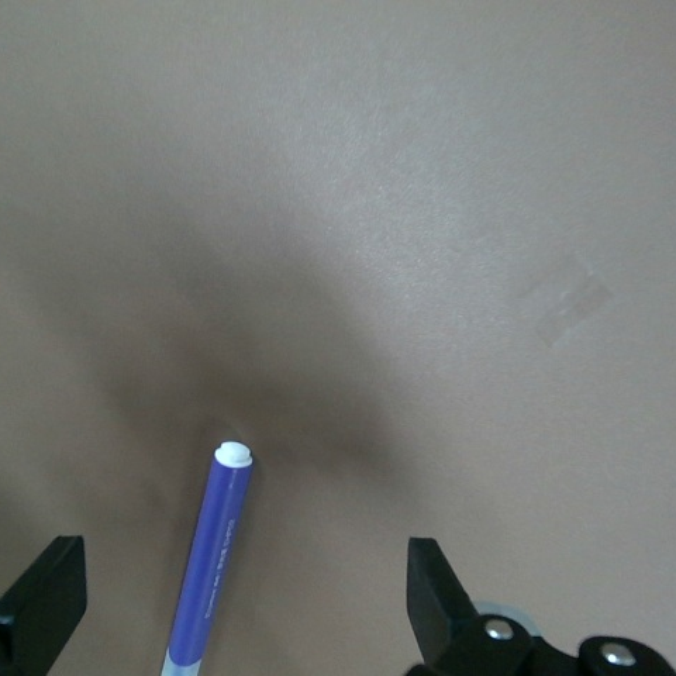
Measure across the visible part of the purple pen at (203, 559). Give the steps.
Physical span ~ 1.5 cm
Edge pixels: (190, 556), (225, 565)
Span in the image = sqrt((225 - 190)**2 + (565 - 556)**2) = 36 px
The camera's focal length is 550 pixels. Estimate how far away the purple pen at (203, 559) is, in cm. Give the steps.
Distance from the camera = focal length * physical span / span in the image = 550 * 1.5 / 36 = 22.9 cm
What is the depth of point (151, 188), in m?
0.203
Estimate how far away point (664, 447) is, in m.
0.206
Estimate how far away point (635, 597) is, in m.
0.218
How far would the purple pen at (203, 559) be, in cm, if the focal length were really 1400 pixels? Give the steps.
Distance from the camera = focal length * physical span / span in the image = 1400 * 1.5 / 36 = 58.3 cm
